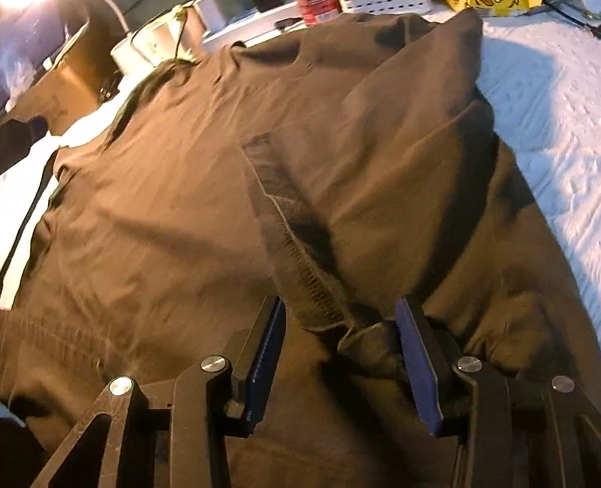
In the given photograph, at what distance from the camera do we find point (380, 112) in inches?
7.23

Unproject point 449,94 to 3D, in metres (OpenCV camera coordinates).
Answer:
(0.079, -0.080, 0.149)

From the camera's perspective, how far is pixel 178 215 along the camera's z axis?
0.220 m

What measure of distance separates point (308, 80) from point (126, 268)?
8.09 inches

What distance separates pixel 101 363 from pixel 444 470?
213 millimetres

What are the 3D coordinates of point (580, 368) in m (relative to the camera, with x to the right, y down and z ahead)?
(0.098, 0.048, 0.079)

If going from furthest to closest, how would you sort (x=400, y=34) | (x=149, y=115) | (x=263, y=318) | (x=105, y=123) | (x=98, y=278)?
(x=105, y=123) → (x=149, y=115) → (x=98, y=278) → (x=400, y=34) → (x=263, y=318)

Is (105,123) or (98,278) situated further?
(105,123)

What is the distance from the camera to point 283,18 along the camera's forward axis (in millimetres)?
353

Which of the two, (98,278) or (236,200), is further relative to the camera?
(98,278)

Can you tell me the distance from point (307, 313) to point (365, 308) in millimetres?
26

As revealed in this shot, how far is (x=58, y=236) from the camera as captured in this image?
0.292 m

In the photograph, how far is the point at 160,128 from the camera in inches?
12.31

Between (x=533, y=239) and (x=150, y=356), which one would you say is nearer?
(x=533, y=239)

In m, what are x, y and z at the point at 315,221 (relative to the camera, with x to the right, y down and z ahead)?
(0.008, -0.012, 0.167)

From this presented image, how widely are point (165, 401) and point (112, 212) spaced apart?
0.249 metres

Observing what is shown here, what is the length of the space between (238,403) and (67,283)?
0.265 m

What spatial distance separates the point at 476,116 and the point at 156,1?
548 millimetres

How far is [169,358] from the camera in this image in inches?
6.58

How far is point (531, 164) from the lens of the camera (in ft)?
0.450

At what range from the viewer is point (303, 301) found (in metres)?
0.145

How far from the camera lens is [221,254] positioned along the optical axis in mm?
185

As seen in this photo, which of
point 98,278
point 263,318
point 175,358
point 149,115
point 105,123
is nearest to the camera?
point 263,318
